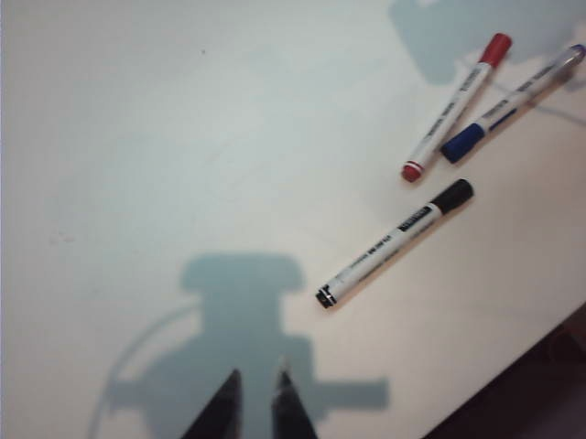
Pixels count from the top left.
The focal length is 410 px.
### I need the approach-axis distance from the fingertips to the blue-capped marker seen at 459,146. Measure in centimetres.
24.6

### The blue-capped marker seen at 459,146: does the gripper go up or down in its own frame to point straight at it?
down

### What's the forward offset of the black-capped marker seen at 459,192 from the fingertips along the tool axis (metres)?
0.222

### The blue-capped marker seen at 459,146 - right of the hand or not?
Yes

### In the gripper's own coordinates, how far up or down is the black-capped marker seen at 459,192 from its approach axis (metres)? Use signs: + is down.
0.055

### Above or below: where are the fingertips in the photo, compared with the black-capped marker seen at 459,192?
Below

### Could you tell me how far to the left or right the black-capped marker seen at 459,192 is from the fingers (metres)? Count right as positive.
0.127

